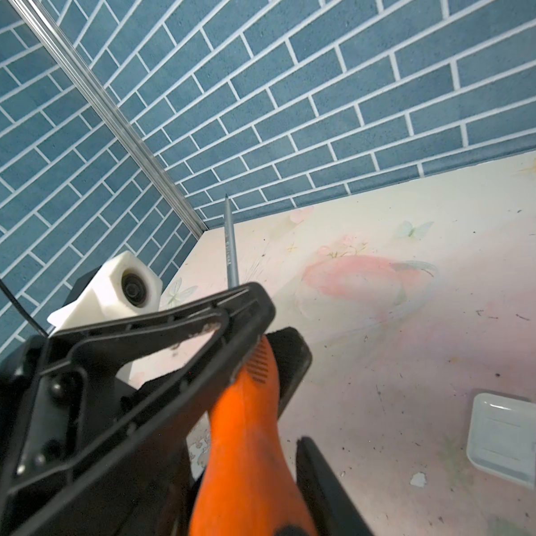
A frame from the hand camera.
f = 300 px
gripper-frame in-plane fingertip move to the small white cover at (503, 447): 0.198 m to the right / 0.115 m down.
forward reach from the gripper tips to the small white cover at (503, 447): 0.084 m.
